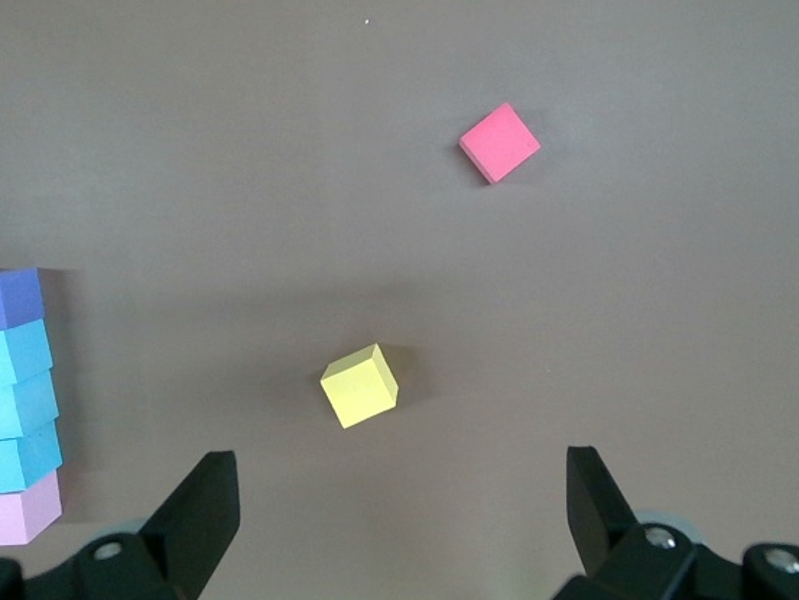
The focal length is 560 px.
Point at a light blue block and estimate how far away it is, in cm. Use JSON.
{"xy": [13, 463], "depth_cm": 60.6}
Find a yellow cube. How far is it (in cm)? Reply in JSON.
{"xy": [360, 386], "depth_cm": 59.8}
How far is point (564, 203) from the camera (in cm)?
63.3
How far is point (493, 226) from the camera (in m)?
0.637
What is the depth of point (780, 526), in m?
0.674
